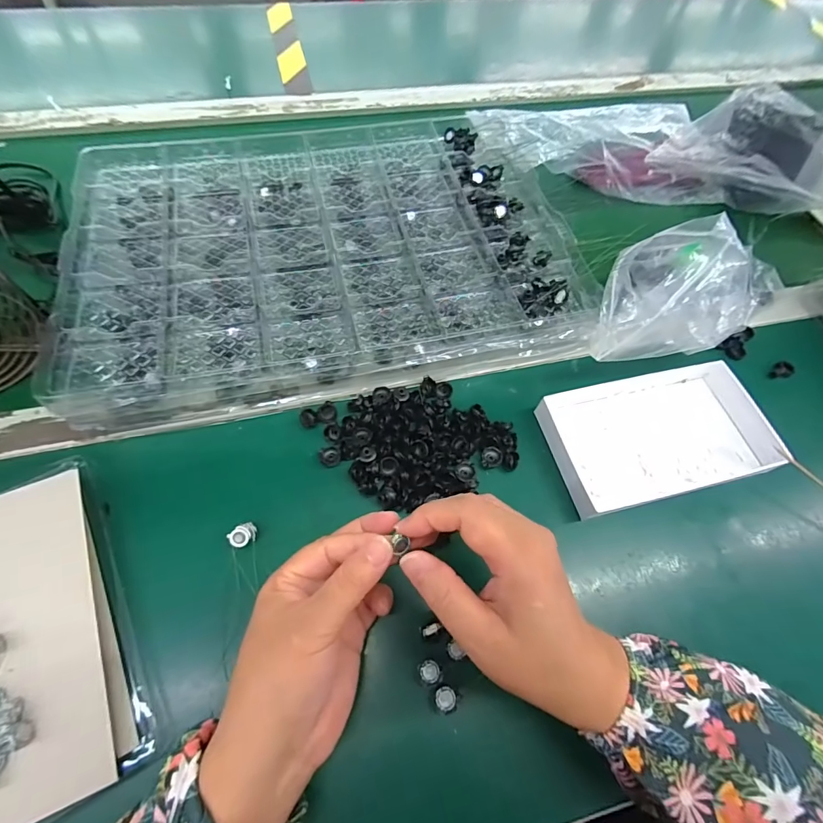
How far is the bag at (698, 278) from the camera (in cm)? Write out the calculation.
Endpoints: (590, 354), (773, 268)
Real span ≈ 16.1 cm
Span in pixels = √((773 − 590)² + (354 − 268)²) = 202 px
Focal length ≈ 420 px
Depth = focal length × real span / span in pixels = 420 × 16.1 / 202 = 33.5 cm
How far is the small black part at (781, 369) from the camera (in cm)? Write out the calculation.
Endpoints: (768, 371), (795, 369)
Real span ≈ 2.5 cm
Span in pixels = √((795 − 768)² + (371 − 369)²) = 27 px
Depth = focal length × real span / span in pixels = 420 × 2.5 / 27 = 38.9 cm
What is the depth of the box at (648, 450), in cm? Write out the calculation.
Endpoints: (554, 460), (759, 408)
Real span ≈ 17.3 cm
Span in pixels = √((759 − 554)² + (460 − 408)²) = 211 px
Depth = focal length × real span / span in pixels = 420 × 17.3 / 211 = 34.4 cm
